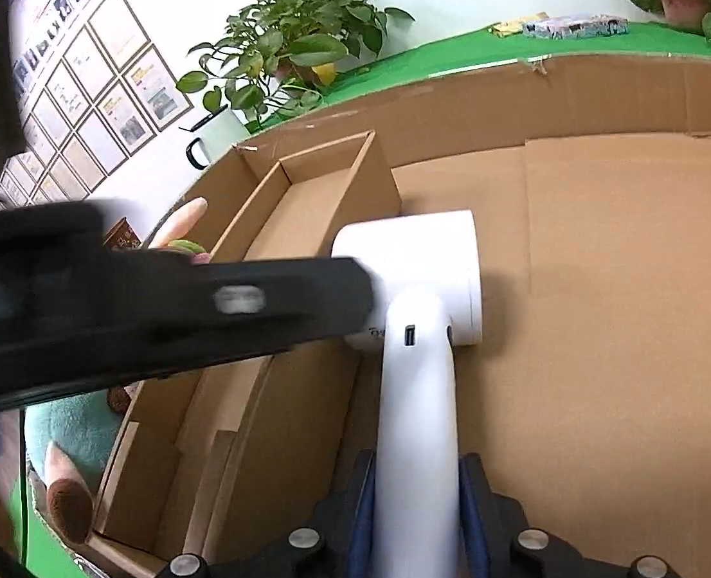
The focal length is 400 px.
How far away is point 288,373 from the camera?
13.6cm

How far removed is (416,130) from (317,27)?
644 mm

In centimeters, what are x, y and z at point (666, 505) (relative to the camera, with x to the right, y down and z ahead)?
(10.4, 7.0, 8.7)

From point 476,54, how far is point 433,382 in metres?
0.724

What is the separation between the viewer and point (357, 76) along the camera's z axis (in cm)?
84.8

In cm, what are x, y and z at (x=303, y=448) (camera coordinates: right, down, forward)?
(-2.0, 5.7, 13.5)

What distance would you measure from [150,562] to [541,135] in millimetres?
355

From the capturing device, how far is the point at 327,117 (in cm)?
32.7

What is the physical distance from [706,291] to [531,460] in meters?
0.119

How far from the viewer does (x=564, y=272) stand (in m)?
0.177

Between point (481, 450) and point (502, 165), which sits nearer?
point (481, 450)

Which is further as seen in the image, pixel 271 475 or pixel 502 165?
pixel 502 165

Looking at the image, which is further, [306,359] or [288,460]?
[306,359]

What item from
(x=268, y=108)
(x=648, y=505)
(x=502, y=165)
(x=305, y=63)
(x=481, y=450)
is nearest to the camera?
(x=648, y=505)

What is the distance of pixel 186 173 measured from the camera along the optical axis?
1529 millimetres

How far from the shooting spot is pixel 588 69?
0.717ft

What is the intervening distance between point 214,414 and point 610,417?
168mm

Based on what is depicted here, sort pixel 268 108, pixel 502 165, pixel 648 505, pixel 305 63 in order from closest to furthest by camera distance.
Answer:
pixel 648 505, pixel 502 165, pixel 305 63, pixel 268 108

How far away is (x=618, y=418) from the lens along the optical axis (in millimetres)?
118

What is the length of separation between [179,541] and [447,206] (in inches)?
9.78

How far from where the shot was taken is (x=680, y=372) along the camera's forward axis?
0.377ft

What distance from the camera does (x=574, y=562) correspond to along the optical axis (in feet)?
0.178

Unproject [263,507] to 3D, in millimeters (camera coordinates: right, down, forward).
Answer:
(-32, 68, 110)
